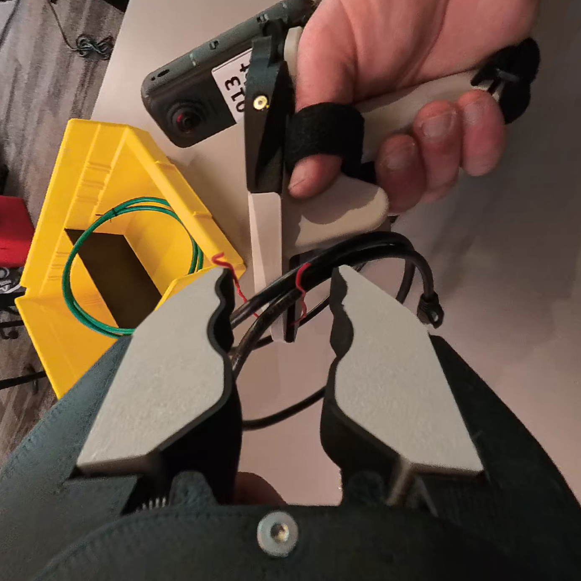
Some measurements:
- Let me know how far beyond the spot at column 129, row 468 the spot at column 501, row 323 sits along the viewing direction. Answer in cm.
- 17.6 cm.
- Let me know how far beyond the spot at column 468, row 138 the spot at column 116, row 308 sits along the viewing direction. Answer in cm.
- 22.2 cm.
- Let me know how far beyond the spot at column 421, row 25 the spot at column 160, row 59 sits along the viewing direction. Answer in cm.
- 25.1 cm.
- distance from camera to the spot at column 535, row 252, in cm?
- 22.2 cm.
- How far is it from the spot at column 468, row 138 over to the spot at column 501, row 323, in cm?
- 13.8 cm.
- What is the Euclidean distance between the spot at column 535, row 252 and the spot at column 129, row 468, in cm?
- 25.3 cm.
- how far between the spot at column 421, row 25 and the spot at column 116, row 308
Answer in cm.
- 36.5 cm.
